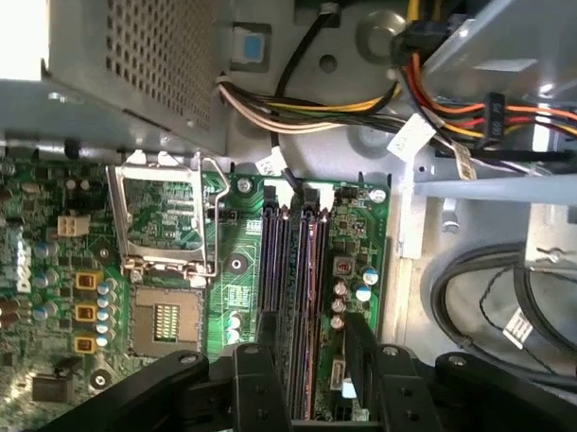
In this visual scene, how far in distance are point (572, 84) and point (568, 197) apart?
10.4cm

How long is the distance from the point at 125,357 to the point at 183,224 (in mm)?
85

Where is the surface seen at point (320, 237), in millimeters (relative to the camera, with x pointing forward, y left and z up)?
(197, -17, -11)

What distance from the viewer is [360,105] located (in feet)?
0.646

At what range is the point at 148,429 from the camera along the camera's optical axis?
8.7 cm

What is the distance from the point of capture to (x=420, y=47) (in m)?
0.146

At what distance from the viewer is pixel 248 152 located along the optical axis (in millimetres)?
210

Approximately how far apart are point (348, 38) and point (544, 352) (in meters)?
0.212

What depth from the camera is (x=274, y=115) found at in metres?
0.195

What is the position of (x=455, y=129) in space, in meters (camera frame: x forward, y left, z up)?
(0.170, -0.076, 0.039)

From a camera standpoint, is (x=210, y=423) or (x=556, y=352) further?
(x=556, y=352)

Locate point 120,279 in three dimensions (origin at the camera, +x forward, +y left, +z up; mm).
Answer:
(207, 94, -35)

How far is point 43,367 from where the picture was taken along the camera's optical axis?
21.2 cm

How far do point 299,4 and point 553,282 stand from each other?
213mm

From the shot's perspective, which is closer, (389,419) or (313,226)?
(389,419)

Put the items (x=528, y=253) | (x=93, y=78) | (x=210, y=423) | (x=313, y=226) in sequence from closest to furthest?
(x=93, y=78) < (x=210, y=423) < (x=528, y=253) < (x=313, y=226)

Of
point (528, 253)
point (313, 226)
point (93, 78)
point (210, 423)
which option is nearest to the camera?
point (93, 78)

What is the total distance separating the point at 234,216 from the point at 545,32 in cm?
14.5

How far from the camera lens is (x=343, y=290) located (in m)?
0.193

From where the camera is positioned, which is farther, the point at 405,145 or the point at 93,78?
the point at 405,145

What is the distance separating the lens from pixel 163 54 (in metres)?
0.111

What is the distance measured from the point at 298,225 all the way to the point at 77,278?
0.123 meters

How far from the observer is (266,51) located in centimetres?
20.6
